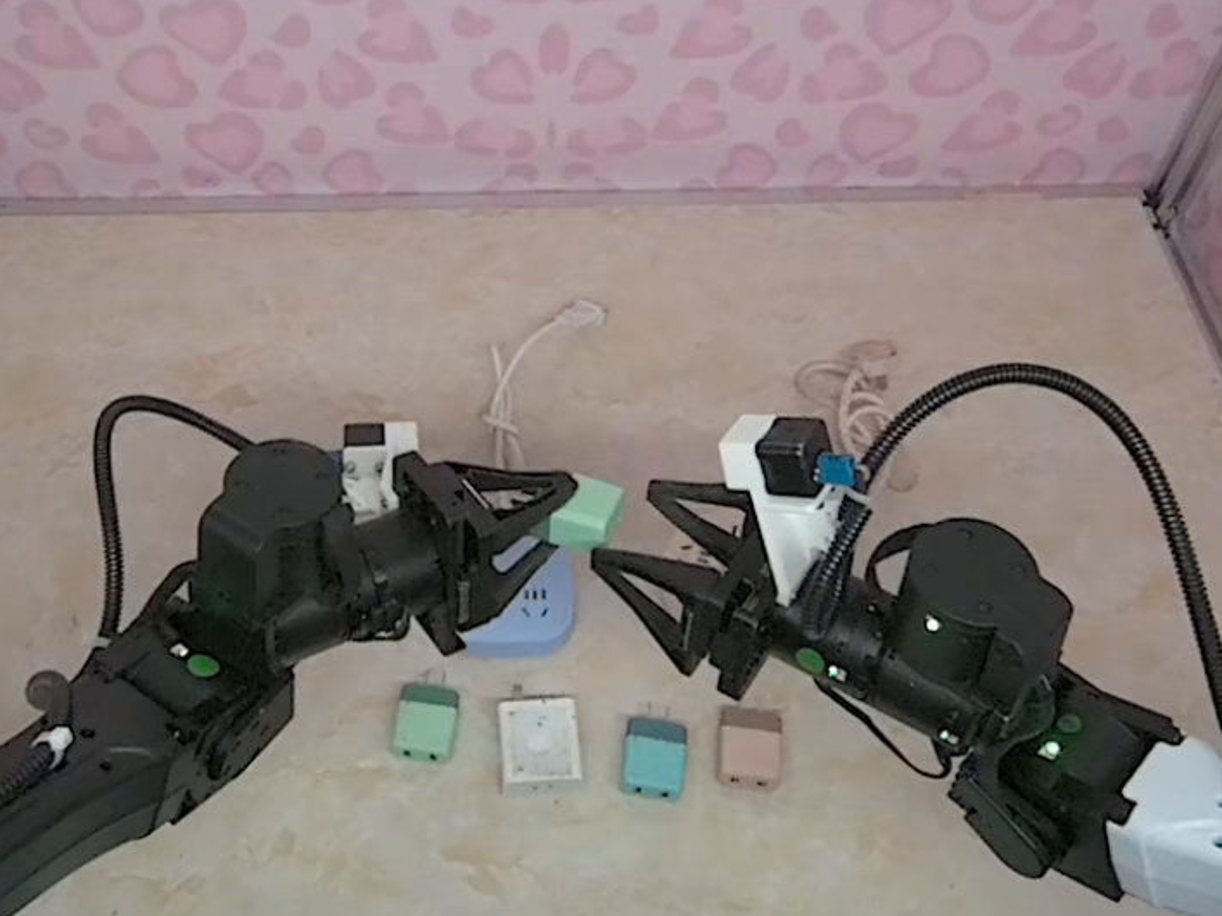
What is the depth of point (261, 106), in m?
1.181
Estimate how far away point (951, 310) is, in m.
1.155
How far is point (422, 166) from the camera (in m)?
1.236
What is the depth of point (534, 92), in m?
1.177
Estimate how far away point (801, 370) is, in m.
1.097
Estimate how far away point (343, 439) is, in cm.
77.8
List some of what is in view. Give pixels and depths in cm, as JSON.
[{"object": "teal plug adapter", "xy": [654, 761], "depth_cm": 87.2}, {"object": "white plug adapter", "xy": [543, 745], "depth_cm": 87.1}]
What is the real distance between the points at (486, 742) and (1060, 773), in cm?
41.1
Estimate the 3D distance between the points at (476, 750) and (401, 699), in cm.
6.2
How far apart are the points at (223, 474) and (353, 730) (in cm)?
36.3
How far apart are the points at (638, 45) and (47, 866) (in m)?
0.828
